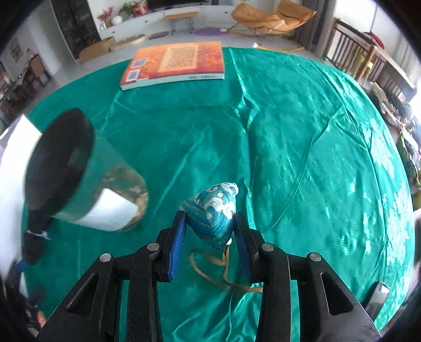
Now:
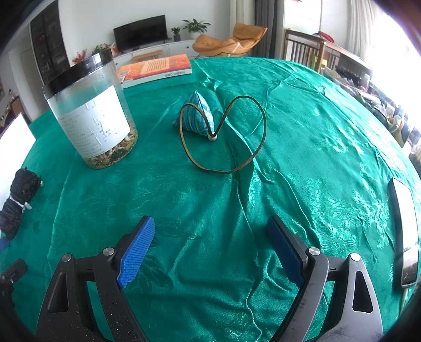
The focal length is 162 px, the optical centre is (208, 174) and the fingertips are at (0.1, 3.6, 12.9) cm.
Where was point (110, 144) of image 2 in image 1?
[119, 225]
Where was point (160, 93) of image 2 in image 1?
[180, 117]
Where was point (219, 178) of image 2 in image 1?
[220, 285]
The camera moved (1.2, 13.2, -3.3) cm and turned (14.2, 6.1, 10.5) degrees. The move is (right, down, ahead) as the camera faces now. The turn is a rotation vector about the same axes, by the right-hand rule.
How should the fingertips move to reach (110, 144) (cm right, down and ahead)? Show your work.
In image 1: (119, 225)
Lens distortion: too large to triangulate
Depth ≈ 14.5 cm
Right of the camera ≈ -10.2 cm
Down from the camera ≈ -3.1 cm
From the fingertips = (right, down, depth) - fingertips = (-10.2, -3.1, 14.5) - (0.1, 3.6, 12.9) = (-10.3, -6.7, 1.6) cm
Between the fingers? no
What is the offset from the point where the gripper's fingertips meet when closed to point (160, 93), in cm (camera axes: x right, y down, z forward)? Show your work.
In image 1: (180, 117)
Lens distortion: too large to triangulate
Depth ≈ 26.1 cm
Right of the camera ≈ -8.8 cm
Down from the camera ≈ -14.8 cm
From the fingertips = (right, down, depth) - fingertips = (-8.8, -14.8, 26.1) - (0.1, 3.6, 12.9) = (-8.9, -18.4, 13.2) cm
Between the fingers? no
